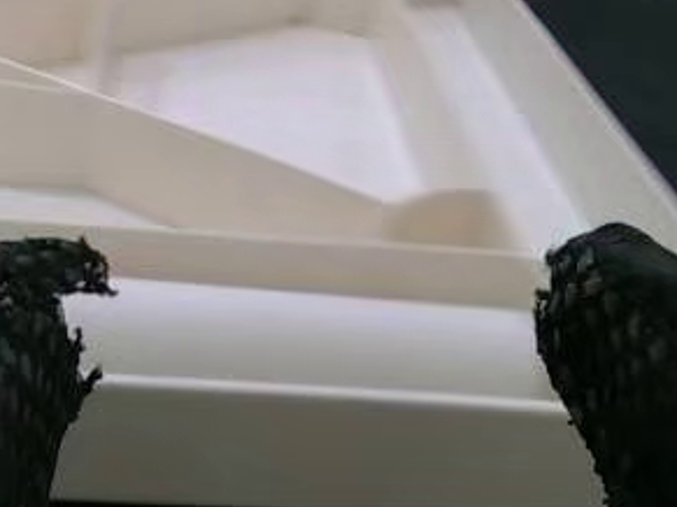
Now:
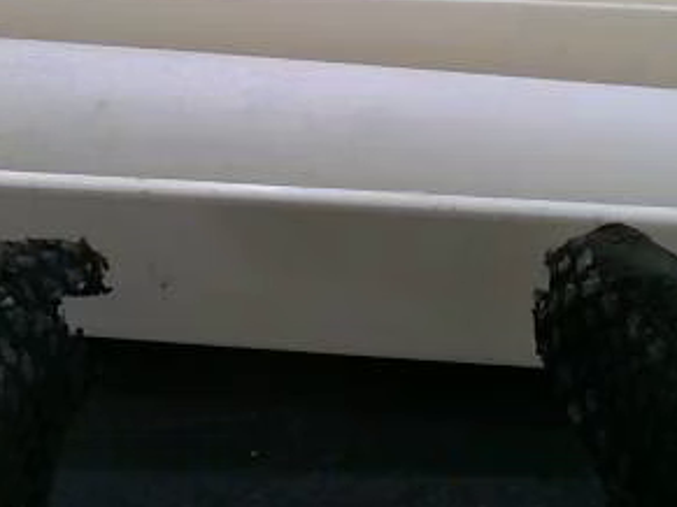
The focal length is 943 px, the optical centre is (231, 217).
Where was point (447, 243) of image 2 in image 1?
out of view
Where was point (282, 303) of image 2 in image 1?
out of view
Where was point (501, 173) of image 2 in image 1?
out of view
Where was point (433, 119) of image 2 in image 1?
out of view
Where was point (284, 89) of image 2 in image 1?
out of view
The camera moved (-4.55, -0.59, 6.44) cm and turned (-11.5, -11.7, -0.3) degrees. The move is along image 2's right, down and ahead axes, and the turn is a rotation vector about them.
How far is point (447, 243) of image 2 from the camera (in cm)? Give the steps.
Match in image 1: out of view, so can't triangulate
Estimated depth: about 11.8 cm
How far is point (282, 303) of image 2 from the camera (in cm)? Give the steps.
Match in image 1: out of view, so can't triangulate
Estimated depth: about 13.4 cm
